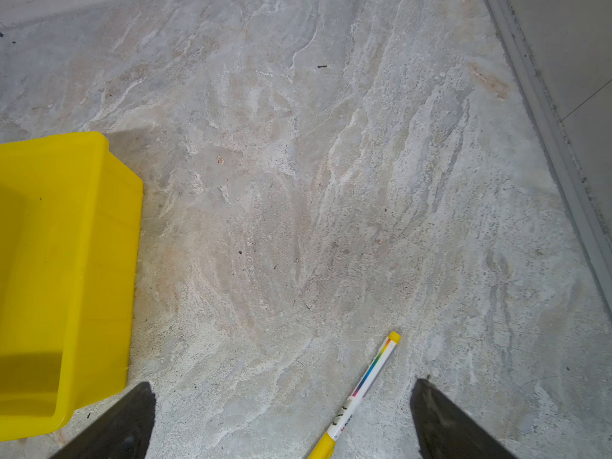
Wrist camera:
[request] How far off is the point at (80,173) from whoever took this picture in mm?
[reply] 257
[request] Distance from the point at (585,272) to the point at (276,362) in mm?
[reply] 282
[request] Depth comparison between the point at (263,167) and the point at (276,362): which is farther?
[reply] point at (263,167)
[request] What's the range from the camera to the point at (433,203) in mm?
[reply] 273
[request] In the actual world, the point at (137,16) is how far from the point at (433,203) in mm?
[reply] 496
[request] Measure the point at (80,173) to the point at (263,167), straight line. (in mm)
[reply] 197
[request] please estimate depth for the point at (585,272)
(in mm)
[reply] 247
